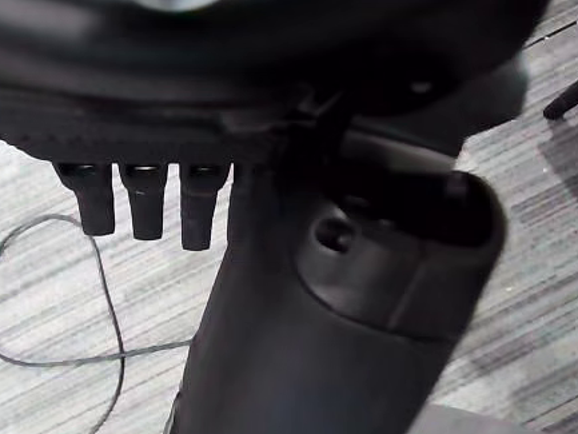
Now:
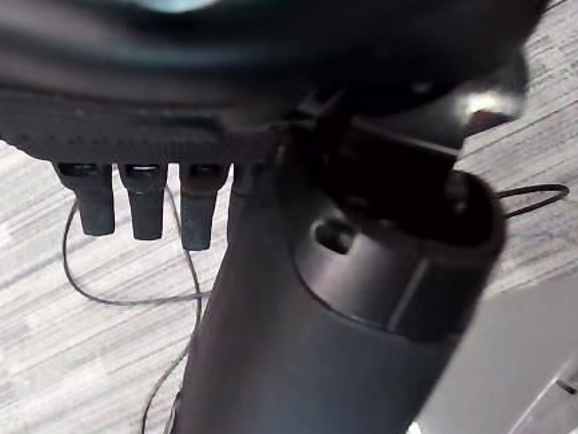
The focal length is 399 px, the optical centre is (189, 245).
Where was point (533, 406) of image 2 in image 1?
out of view
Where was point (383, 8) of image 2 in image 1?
on the gripper
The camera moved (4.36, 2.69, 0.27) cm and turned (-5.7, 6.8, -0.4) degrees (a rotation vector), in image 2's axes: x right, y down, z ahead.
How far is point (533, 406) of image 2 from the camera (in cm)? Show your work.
Match in image 1: out of view, so can't triangulate
Depth by eye ≈ 76.8 cm
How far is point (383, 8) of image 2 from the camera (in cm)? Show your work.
Match in image 1: it moves with the camera, so can't triangulate
Depth by eye ≈ 4.6 cm
